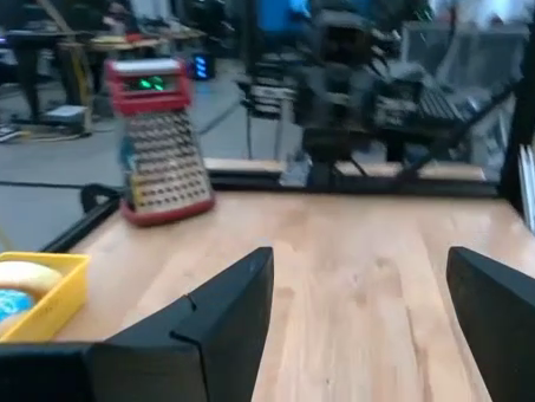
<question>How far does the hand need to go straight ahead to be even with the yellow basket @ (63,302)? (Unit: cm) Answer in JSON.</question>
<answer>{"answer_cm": 24.8}</answer>
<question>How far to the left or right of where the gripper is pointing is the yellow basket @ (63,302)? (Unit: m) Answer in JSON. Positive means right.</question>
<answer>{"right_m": -0.294}</answer>
